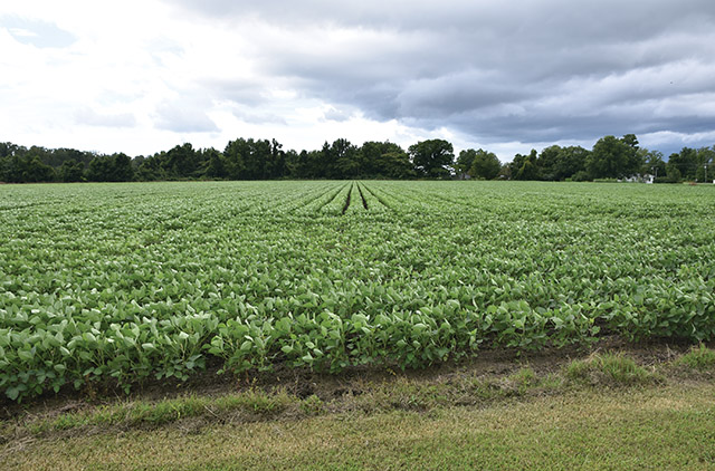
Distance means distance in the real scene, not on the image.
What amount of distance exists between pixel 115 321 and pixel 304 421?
276 cm

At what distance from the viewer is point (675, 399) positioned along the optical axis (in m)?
3.28

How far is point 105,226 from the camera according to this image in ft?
42.3

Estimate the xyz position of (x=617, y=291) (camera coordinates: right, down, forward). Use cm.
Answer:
(381, 83, 552)

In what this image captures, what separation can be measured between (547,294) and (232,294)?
4.20 m

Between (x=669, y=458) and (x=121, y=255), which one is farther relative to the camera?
(x=121, y=255)

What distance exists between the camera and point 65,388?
3.58 metres

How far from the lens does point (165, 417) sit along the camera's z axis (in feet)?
10.3

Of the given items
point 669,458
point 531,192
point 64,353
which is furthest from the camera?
point 531,192

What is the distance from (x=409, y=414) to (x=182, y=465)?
1722 millimetres

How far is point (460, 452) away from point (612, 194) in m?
34.2

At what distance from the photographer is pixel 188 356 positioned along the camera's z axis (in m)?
3.80

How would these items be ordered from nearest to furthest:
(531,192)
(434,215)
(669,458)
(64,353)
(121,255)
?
(669,458), (64,353), (121,255), (434,215), (531,192)

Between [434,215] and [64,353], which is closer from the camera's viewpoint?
[64,353]

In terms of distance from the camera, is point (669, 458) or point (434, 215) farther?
point (434, 215)

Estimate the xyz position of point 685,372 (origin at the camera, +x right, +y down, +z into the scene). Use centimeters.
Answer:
(326, 136, 374)

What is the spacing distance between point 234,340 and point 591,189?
47.8 m

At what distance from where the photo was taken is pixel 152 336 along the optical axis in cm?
382

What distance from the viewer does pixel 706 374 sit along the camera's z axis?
370cm

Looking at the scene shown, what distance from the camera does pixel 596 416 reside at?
3.02 m

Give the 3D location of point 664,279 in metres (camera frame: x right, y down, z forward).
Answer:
(4.64, 0.67, 5.69)

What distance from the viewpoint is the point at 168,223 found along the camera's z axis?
13219 mm

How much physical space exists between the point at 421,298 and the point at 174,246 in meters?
6.88
